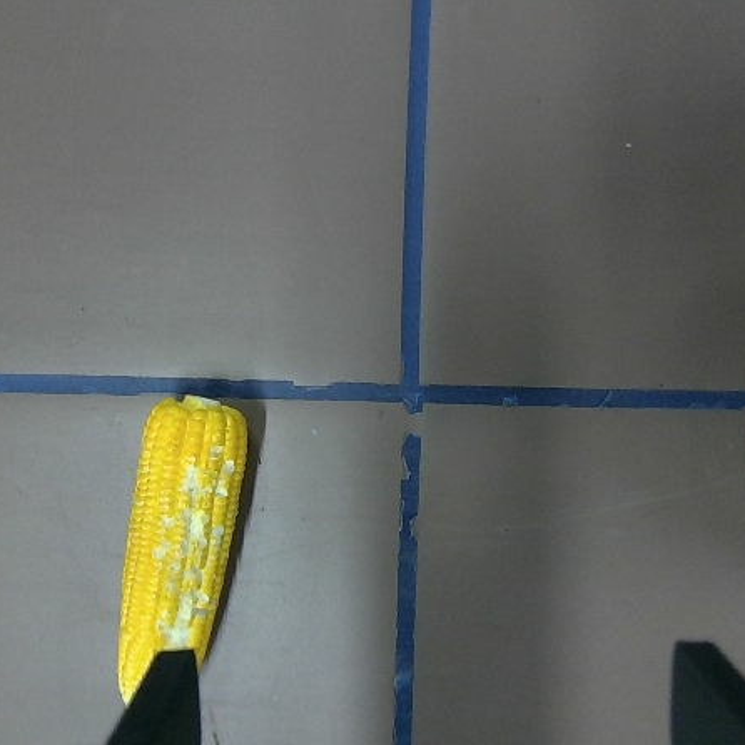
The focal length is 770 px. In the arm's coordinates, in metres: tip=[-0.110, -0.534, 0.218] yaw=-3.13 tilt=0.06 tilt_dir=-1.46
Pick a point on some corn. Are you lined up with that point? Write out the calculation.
Corn: at (191, 466)
Going straight down, the gripper lands at: (397, 483)
Offset right in the picture ~ -0.093 m
Offset up in the picture ~ 0.015 m
Picture right, in the arm's axes = (cos(yaw), sin(yaw)) = (cos(-3.13), sin(-3.13)) = (-1.000, -0.012)
Picture up, in the arm's axes = (-sin(yaw), cos(yaw)) = (0.012, -1.000)
Move = offset right * picture right + offset up * picture up = -0.093 * (-1.000, -0.012) + 0.015 * (0.012, -1.000) = (0.093, -0.014) m
New position = tip + move = (-0.110, -0.534) + (0.093, -0.014) = (-0.017, -0.548) m
Length of the move = sqrt(0.093**2 + (-0.014)**2) = 0.094 m
Lined up (within 0.02 m)? 0.094 >= 0.02, so no
